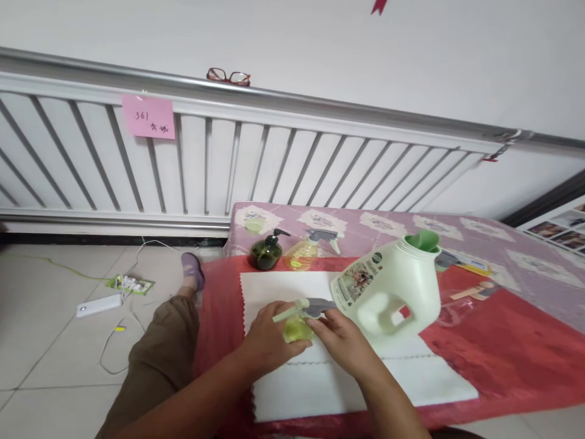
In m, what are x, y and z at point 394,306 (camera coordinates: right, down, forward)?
(0.188, 0.221, 0.418)

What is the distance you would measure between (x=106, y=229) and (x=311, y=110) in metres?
1.161

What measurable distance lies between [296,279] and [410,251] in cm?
27.4

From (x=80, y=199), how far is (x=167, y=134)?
0.562m

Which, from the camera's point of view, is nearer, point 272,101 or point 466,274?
point 272,101

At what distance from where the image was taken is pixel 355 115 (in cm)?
71.8

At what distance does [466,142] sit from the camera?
91.8 centimetres

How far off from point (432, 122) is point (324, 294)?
2.884ft

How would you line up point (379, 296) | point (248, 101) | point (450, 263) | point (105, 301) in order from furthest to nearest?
point (105, 301) → point (248, 101) → point (450, 263) → point (379, 296)

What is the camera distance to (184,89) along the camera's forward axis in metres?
0.504

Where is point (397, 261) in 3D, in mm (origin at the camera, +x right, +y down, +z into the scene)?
(173, 94, 373)

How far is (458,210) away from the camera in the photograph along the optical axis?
1.417m

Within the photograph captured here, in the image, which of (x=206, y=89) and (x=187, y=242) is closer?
(x=206, y=89)

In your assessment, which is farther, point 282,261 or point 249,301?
point 282,261

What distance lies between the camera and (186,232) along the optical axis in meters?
0.998

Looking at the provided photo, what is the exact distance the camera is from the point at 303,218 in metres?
0.860

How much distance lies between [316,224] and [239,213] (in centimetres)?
32.7

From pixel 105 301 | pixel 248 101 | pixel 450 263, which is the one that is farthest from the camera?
pixel 105 301

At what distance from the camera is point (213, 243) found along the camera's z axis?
2594 millimetres

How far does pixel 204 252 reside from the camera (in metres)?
1.095

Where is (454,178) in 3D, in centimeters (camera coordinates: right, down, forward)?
(79.0, -27.4, 117.5)

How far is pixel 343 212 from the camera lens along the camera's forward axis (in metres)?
1.009

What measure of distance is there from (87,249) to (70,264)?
14.6 cm
